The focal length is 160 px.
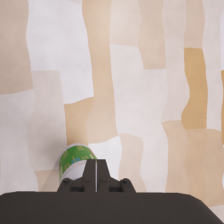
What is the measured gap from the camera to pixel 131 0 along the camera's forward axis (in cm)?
30.4

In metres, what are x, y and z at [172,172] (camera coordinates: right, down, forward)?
(0.122, 0.126, 0.359)

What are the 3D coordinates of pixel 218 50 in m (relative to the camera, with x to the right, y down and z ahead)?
(0.229, -0.136, 0.379)

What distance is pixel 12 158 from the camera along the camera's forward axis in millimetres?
252

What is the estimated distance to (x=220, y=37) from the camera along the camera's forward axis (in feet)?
1.240

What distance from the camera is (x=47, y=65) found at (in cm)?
26.1

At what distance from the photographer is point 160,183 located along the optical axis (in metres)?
0.351

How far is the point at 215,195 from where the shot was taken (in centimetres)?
40.1

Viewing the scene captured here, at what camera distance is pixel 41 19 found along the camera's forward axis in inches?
9.94

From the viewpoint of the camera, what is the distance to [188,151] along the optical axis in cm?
37.0

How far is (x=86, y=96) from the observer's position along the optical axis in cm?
28.7

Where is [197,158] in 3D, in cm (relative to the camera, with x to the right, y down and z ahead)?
(18.0, 9.9, 37.8)
